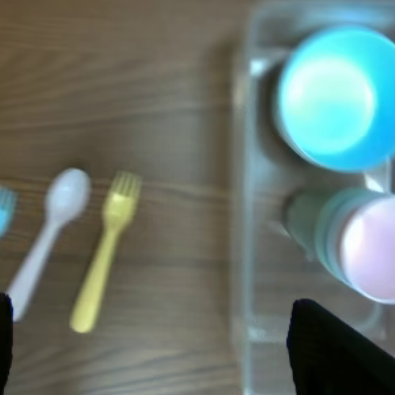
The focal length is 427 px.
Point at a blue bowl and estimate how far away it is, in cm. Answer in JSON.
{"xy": [348, 98], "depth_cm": 40.6}
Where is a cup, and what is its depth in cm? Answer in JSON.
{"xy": [382, 247], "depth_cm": 29.5}
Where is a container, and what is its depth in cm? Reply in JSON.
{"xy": [241, 175], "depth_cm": 41.9}
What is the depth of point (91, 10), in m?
0.408
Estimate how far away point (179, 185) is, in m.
0.416
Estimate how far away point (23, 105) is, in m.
0.406
